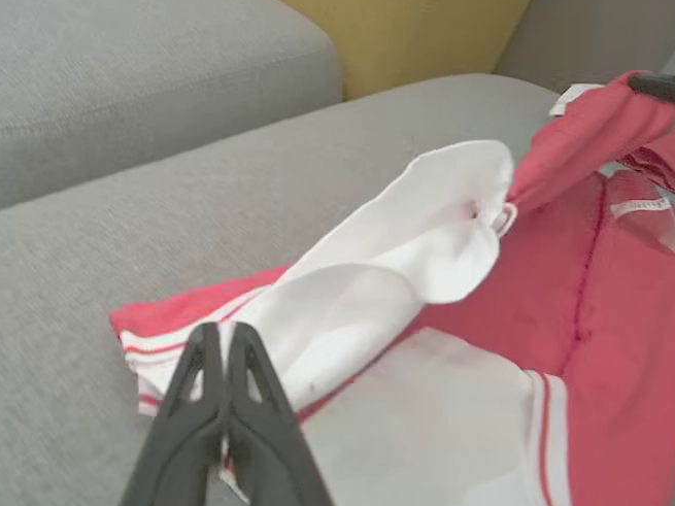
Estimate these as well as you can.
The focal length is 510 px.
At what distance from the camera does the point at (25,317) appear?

Its depth is about 20.3 centimetres.

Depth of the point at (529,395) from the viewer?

It's about 24.6 centimetres away.

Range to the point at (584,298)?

31.7 centimetres or so.

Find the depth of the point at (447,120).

The depth is 49.8 centimetres.

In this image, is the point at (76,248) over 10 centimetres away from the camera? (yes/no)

Yes.

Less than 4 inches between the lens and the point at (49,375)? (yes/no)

No.

